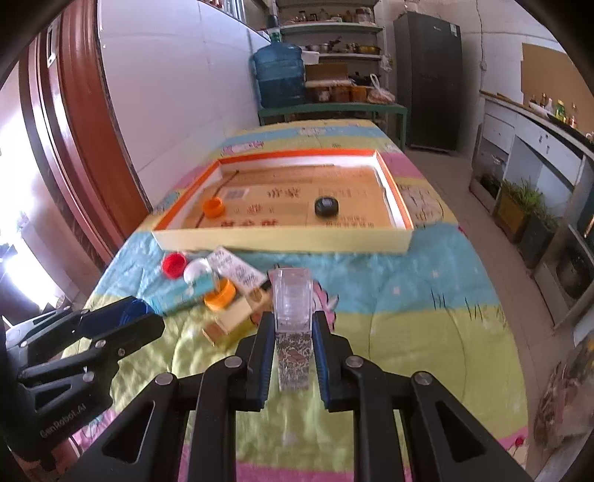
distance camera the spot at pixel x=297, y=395 13.7 cm
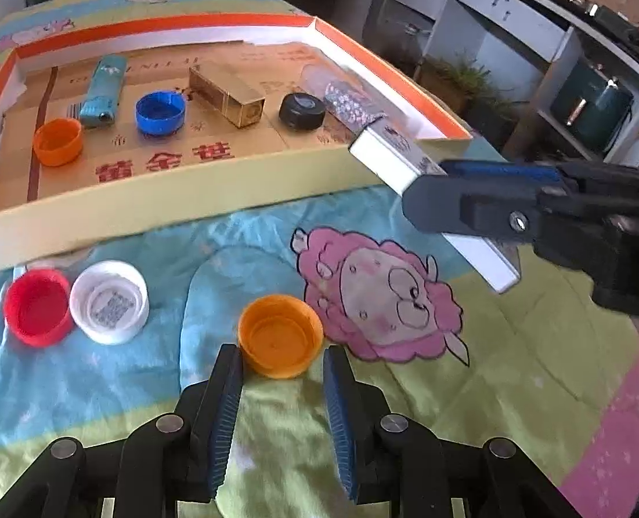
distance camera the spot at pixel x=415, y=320 15.5 cm
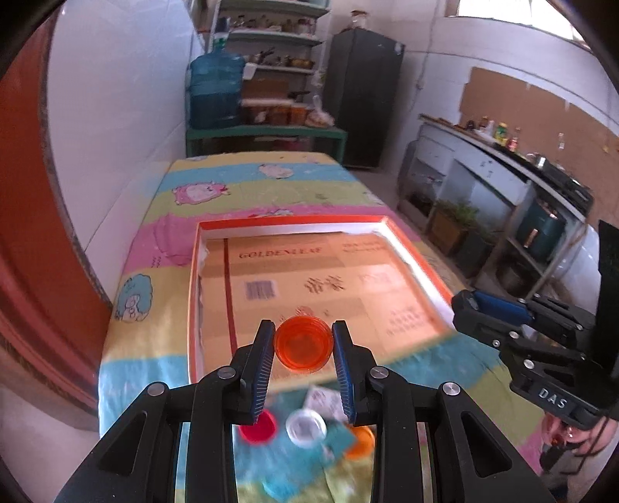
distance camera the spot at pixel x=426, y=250 38.9 cm
